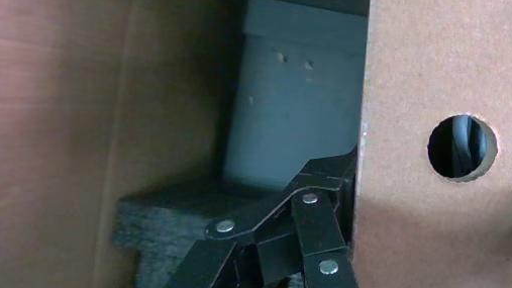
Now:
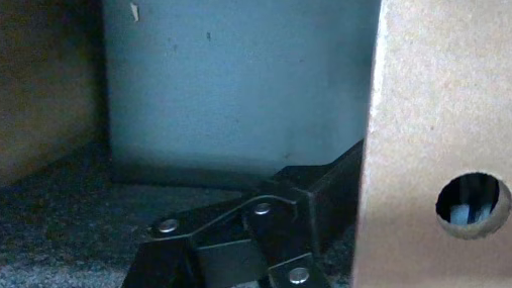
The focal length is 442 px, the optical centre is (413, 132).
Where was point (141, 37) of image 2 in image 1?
[252, 114]
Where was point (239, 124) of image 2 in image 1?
[295, 167]
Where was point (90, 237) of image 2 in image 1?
[213, 211]
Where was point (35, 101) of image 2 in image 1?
[196, 142]
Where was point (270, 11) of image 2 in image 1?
[321, 104]
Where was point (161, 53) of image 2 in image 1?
[260, 122]
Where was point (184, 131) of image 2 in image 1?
[264, 168]
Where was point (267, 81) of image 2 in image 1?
[314, 143]
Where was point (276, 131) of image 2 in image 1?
hidden
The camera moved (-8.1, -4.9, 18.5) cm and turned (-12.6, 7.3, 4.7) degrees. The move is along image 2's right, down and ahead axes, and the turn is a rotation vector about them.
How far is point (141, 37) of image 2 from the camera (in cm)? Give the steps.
Same point in image 1: (252, 114)
Lens distortion: small
Without the rotation = (252, 114) rotated by (12.6, -7.3, -4.7) degrees = (173, 27)
Parallax in x = 173 - 141 = 32 px
Pixels from centre = 173 - 413 = -240 px
Depth = (focal length * move right - pixels from centre * move ahead) / parallax = (442 * (-8.1) - (-240) * 18.5) / 32 = (-3580.2 - (-4440)) / 32 = 859.8 / 32 = 26.9 cm
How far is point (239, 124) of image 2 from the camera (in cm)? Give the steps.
Same point in image 1: (295, 167)
Lens distortion: small
Without the rotation = (295, 167) rotated by (12.6, -7.3, -4.7) degrees = (231, 81)
Parallax in y = 81 - 124 = -43 px
Pixels from centre = 81 - 132 = -51 px
Depth = (focal length * move down - pixels from centre * move ahead) / parallax = (442 * (-4.9) - (-51) * 18.5) / (-43) = (-2165.8 - (-943.5)) / (-43) = -1222.3 / (-43) = 28.4 cm
